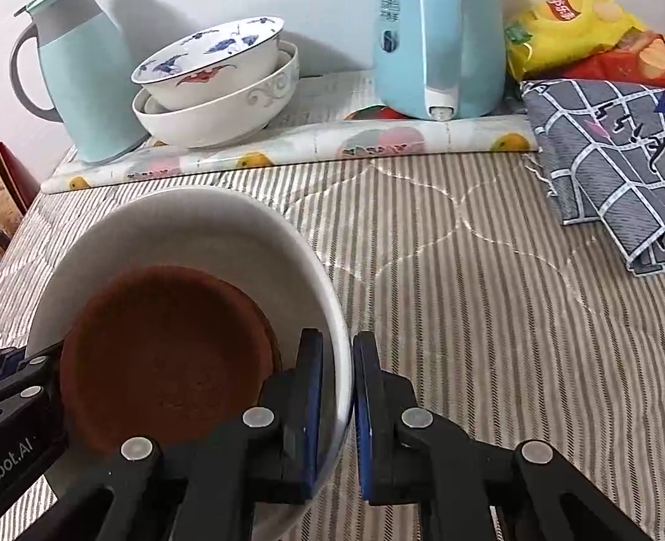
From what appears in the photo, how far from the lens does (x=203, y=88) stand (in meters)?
0.328

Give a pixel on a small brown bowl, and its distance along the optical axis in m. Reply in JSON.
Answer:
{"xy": [165, 349], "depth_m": 0.126}

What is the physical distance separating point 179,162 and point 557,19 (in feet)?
1.489

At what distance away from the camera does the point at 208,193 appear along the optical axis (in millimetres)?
126

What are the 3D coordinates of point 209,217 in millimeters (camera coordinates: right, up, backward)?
(-44, 18, -133)

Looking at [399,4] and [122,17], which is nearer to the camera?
[399,4]

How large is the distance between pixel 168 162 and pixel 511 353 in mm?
371

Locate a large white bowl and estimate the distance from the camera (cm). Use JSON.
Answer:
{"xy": [177, 222], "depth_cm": 13.6}

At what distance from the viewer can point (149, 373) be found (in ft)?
0.399

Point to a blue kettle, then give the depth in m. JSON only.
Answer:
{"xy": [431, 19], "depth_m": 0.239}

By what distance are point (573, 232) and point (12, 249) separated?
0.631 meters

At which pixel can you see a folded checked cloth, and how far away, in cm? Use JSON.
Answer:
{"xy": [646, 172], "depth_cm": 24.6}

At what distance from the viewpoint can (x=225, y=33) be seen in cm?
42.2

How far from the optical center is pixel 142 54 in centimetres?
45.4

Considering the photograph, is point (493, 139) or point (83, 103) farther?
point (83, 103)

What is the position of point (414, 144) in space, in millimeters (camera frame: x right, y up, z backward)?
(74, 114, -336)

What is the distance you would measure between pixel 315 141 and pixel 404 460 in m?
0.324

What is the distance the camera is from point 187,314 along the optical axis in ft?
0.419

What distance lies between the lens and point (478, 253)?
0.928 feet

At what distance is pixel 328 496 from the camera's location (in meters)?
0.204

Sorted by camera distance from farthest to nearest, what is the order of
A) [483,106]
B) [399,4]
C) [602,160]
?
[483,106]
[399,4]
[602,160]
